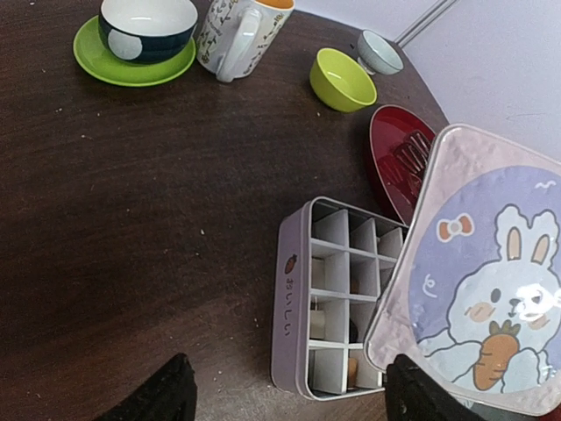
After a horizontal flip of this frame, like a selfie preview, where would the red plate at (396, 188) appear: right or left?
A: right
B: left
Answer: B
If the robot shifts sideways to the camera's left, does it go away from or toward the red plate at (396, 188)?
A: away from
B: toward
Answer: A
